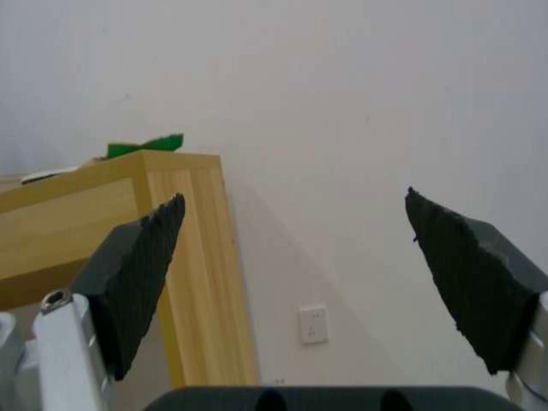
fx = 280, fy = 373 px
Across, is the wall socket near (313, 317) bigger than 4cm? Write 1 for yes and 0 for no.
1
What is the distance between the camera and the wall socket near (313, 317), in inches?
About 34.1in.
